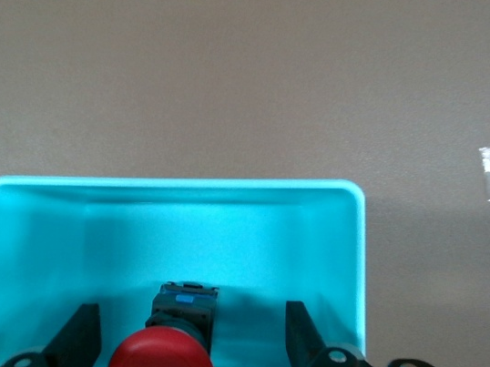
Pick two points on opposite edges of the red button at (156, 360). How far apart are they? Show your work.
Physical size ≈ 3.4 cm
Opposite edges: (110, 360), (209, 360)
Size in the image = 209 - 110 = 99 px
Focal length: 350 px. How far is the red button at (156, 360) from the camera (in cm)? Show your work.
Distance from the camera = focal length * physical size / size in the image = 350 * 3.4 / 99 = 12.0 cm
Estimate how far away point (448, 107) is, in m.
0.196
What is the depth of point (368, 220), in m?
0.195
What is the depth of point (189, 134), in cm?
20.4
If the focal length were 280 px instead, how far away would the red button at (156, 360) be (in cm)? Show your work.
Distance from the camera = focal length * physical size / size in the image = 280 * 3.4 / 99 = 9.6 cm
